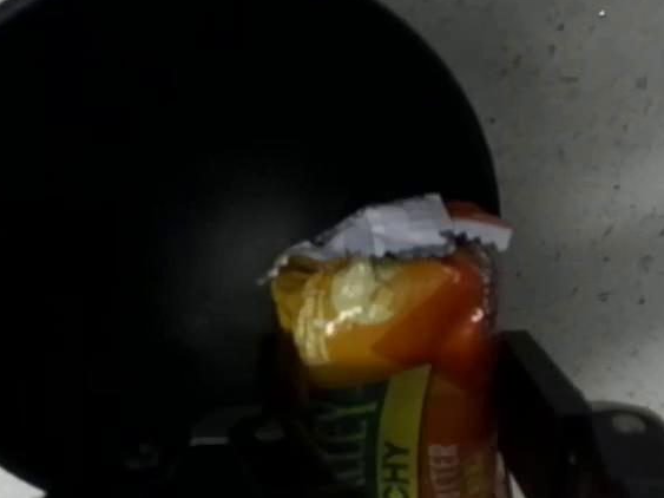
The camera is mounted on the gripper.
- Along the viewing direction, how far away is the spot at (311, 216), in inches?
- ~8.7 in
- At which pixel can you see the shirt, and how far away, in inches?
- no shirt in view
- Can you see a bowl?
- yes
